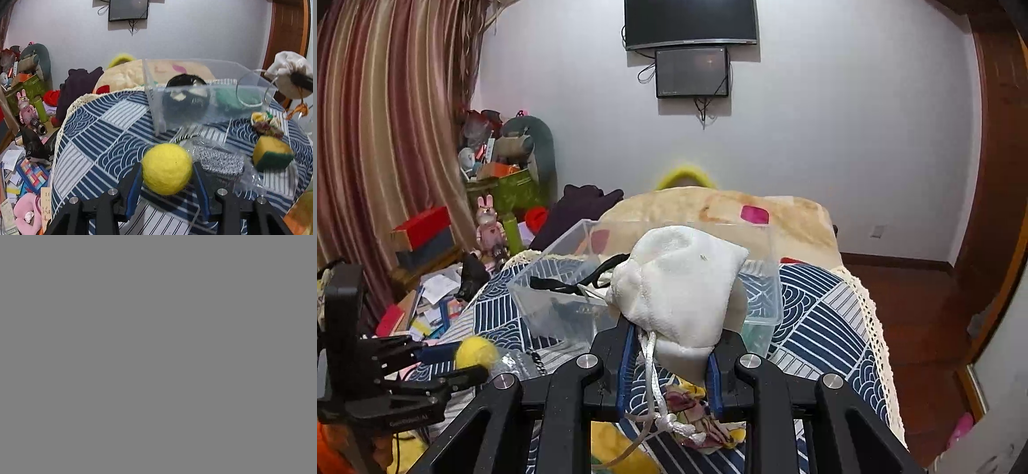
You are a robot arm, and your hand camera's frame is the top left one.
How wide does the hand have to open to take the yellow felt ball at x=167, y=169?
approx. 4.0cm
Give me the depth of the yellow-and-green sponge at x=272, y=156.
approx. 13.5cm
Given the yellow felt ball at x=167, y=169 and the blue patchwork tablecloth at x=97, y=148, return the one farther from the camera.
the blue patchwork tablecloth
